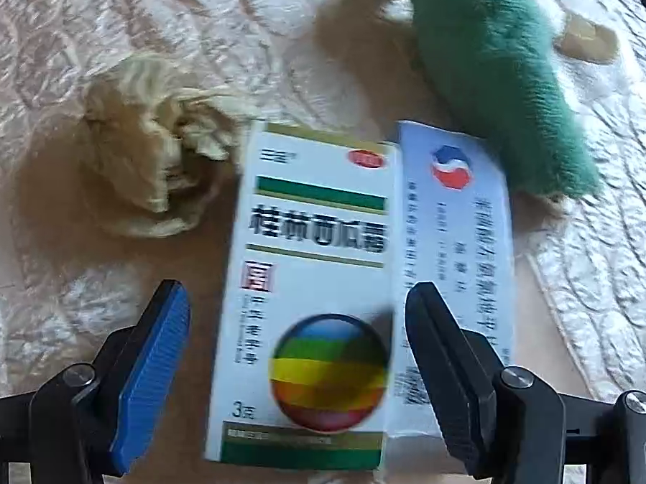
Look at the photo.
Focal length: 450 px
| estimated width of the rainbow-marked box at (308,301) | 1.9in |
